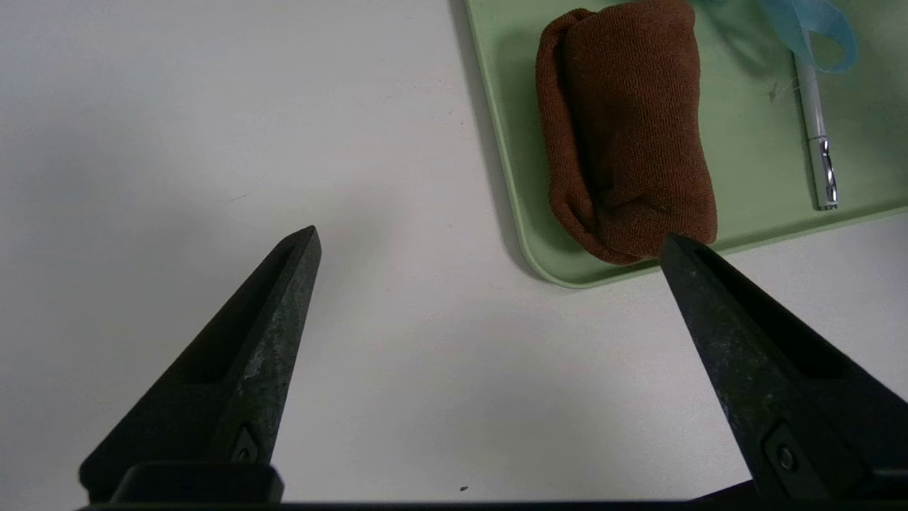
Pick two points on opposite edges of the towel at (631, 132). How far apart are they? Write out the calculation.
True span ≈ 7.2 cm
Edge pixels: (545, 142), (699, 125)
Span in the image = √((699 − 545)² + (142 − 125)²) = 155 px
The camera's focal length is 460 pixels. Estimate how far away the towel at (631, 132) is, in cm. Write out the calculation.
Depth = focal length × true span ÷ span in the image = 460 × 7.2 ÷ 155 = 21.4 cm
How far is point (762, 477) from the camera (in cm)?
8.4
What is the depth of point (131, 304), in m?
0.239
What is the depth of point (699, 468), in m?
0.279
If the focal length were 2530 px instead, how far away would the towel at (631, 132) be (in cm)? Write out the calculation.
Depth = focal length × true span ÷ span in the image = 2530 × 7.2 ÷ 155 = 117.5 cm
